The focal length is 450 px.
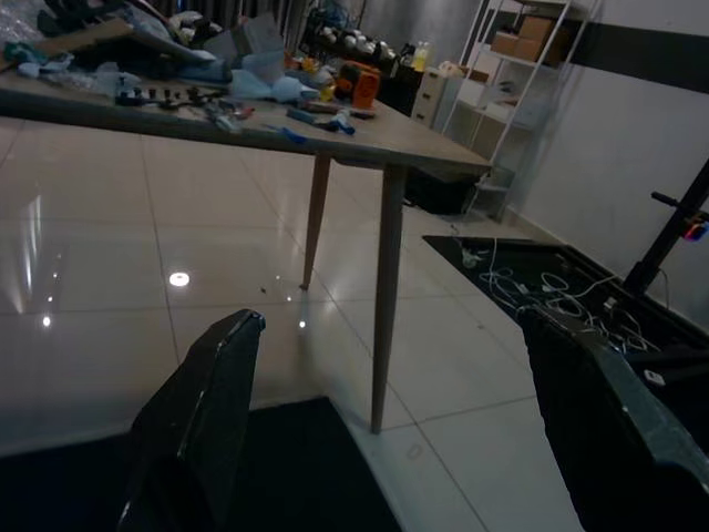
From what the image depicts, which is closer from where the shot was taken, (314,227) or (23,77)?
(23,77)

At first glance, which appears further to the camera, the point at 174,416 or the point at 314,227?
the point at 314,227

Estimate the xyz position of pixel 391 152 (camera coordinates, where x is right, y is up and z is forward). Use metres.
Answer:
(0.053, 0.186, 0.755)

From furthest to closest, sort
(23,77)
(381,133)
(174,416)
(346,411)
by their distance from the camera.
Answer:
(346,411)
(381,133)
(23,77)
(174,416)

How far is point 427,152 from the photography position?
0.799 m

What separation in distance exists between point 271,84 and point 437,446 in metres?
0.922

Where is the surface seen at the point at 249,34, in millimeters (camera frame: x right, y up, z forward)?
(-206, 429, 845)

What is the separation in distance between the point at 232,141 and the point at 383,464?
0.795 metres

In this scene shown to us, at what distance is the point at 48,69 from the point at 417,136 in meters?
0.601

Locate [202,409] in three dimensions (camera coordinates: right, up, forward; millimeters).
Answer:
(-26, -24, 74)

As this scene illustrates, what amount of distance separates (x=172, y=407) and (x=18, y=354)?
1254 millimetres

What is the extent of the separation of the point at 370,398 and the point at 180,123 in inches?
34.69

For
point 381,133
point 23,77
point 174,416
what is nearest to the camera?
point 174,416

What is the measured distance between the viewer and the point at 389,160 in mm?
770

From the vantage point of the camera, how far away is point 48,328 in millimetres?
1145

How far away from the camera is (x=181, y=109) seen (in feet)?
2.053

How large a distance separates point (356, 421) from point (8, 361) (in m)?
0.819

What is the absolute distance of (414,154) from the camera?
0.773 metres

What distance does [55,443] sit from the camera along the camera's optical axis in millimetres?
889

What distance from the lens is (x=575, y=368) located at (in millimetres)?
86

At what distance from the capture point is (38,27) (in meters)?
0.656

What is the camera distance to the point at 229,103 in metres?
0.680
